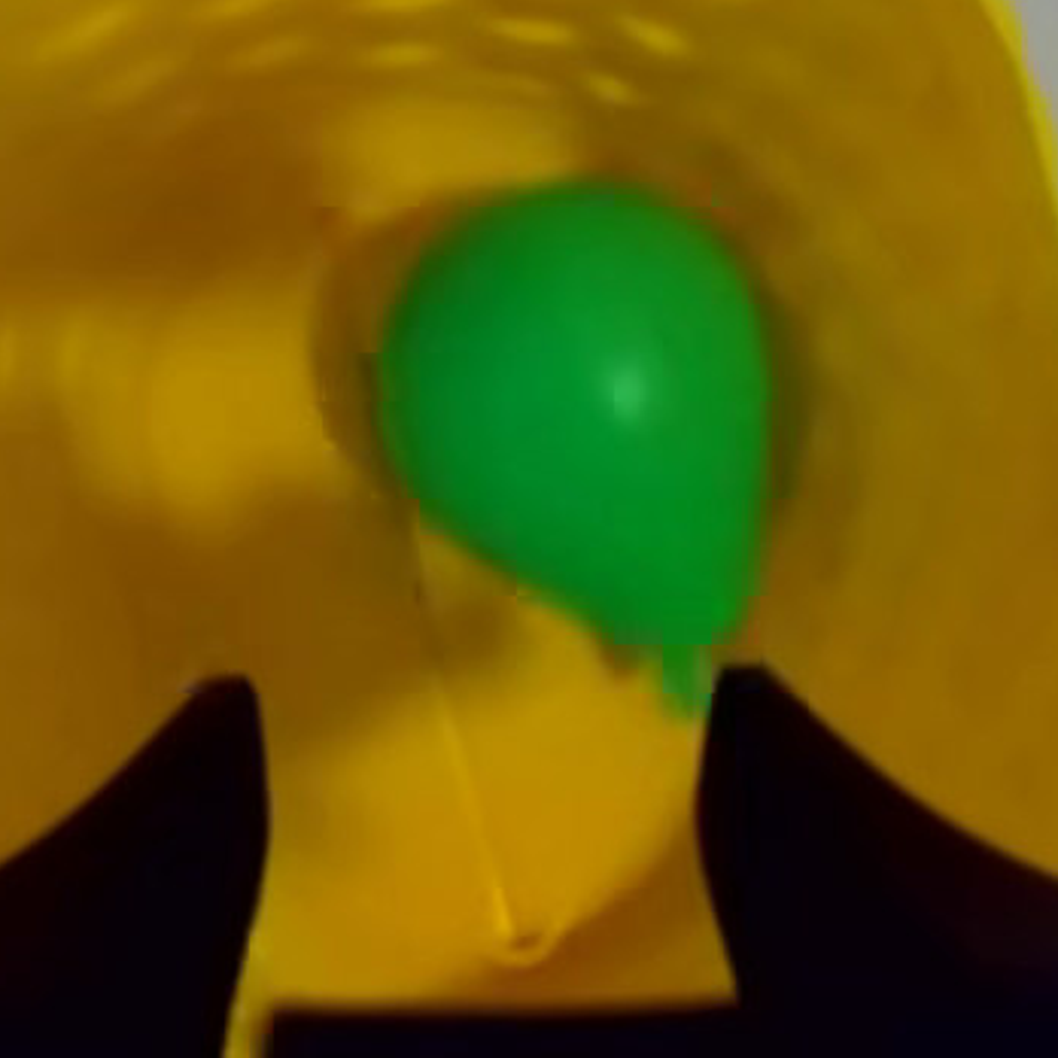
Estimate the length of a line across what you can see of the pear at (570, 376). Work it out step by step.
Actual size: about 7.3 cm
Edge pixels: (417, 262), (760, 518)
Size in pixels = sqrt((760 - 417)^2 + (518 - 262)^2) = 428 px
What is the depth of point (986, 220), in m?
0.146
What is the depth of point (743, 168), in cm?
18.4
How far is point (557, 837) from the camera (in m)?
0.234
